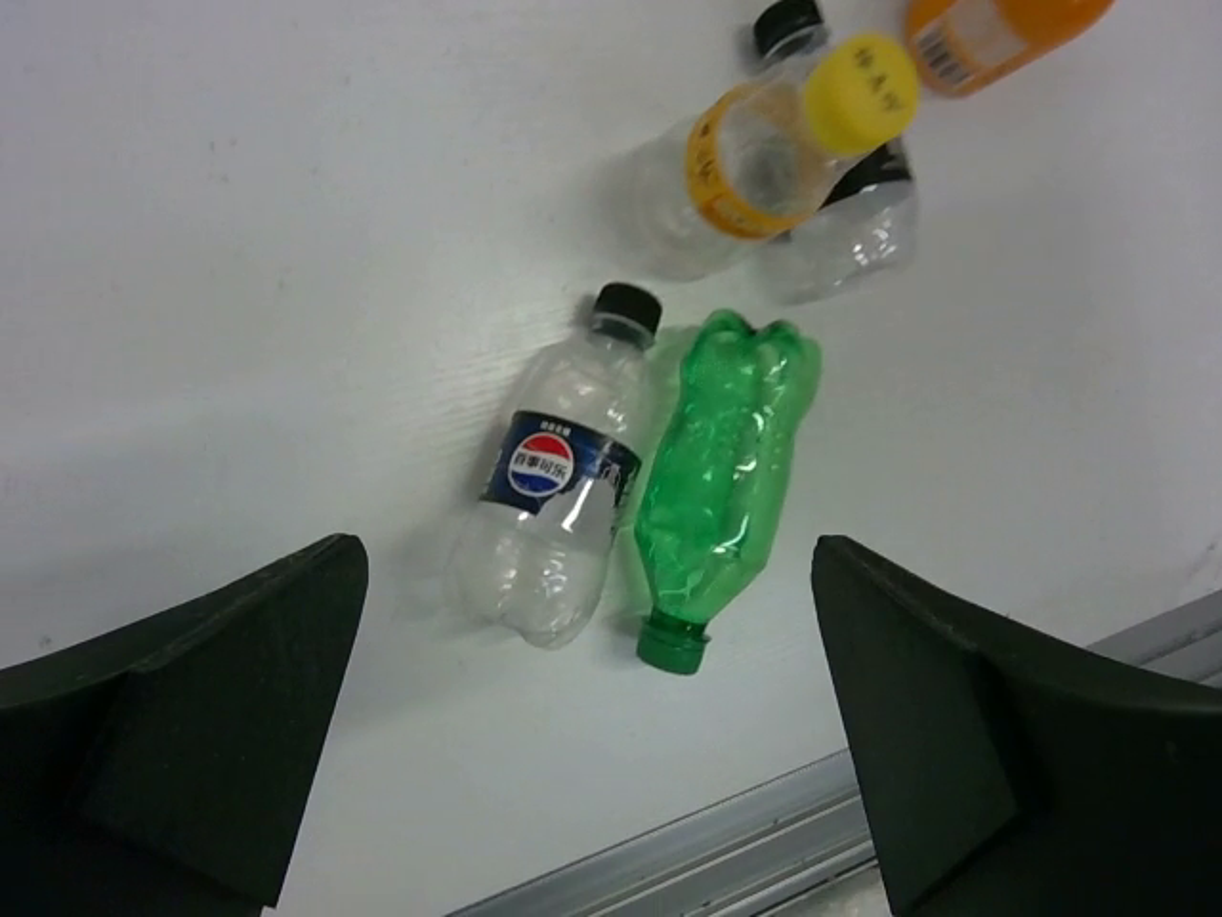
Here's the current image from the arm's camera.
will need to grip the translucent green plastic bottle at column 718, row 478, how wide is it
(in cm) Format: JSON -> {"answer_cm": 5.9}
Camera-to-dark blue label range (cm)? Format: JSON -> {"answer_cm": 28.3}
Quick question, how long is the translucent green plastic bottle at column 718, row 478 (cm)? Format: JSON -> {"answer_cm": 15.1}
